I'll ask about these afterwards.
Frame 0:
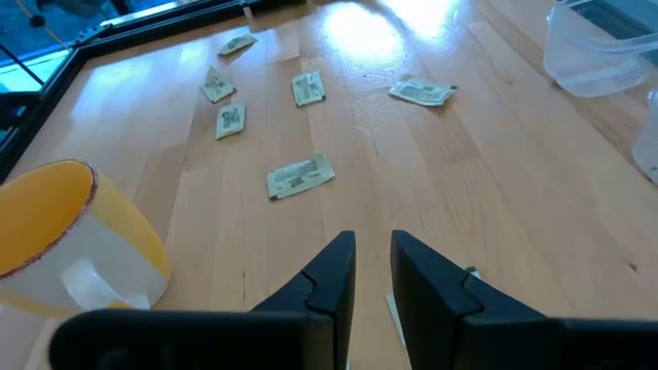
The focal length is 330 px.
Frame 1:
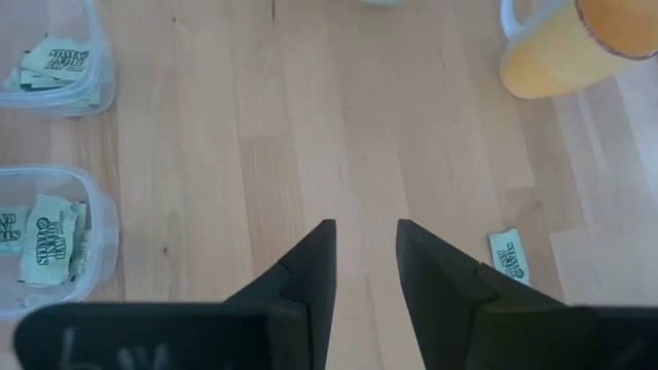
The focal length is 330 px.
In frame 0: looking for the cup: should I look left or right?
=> left
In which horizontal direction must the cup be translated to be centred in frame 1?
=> left
